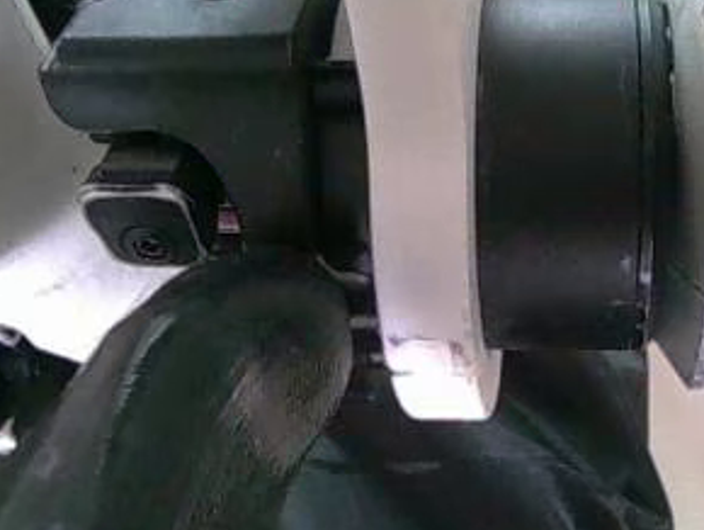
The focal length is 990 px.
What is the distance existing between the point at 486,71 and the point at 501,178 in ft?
0.037

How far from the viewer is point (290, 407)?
3.29 inches

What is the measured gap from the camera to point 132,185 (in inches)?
4.04

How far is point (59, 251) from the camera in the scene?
0.393ft

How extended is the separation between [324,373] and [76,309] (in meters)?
0.046

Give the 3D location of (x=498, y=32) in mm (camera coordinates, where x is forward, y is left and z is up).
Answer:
(104, -16, 25)

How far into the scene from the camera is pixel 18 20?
109 mm

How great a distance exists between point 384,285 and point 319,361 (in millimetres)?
16

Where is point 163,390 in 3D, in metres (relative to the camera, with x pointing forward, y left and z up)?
(0.071, 0.013, -0.009)

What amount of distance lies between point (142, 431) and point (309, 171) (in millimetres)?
41

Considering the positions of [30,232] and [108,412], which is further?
[30,232]

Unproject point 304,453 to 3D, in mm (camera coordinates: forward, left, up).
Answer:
(88, 4, -16)

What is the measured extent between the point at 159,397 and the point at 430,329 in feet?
0.129

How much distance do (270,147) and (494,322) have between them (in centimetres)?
3.2

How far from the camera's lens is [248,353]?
0.254 ft

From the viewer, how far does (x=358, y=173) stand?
0.338 feet

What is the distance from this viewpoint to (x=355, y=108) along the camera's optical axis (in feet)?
0.327

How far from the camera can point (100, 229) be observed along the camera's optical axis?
0.107 metres

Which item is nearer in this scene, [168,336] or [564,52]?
[168,336]

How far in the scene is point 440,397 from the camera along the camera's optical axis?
11.0 cm

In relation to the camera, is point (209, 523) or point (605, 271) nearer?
point (209, 523)
